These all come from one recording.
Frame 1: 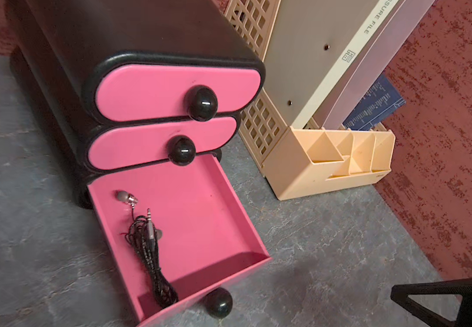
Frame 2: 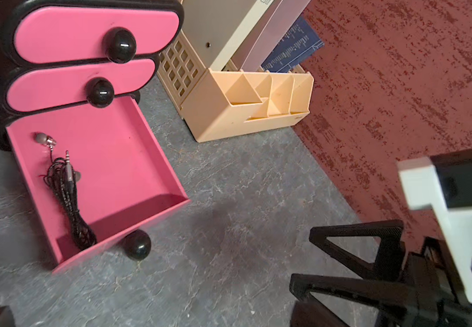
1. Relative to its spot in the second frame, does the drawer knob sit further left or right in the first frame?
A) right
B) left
A) right
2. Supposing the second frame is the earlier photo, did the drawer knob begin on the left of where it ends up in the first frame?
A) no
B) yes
B) yes
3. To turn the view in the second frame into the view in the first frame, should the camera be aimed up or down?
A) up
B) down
A) up
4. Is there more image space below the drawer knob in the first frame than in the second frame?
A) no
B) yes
A) no
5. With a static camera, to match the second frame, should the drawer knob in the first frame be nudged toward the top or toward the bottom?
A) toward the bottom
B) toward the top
B) toward the top
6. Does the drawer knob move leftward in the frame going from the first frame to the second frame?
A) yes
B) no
A) yes
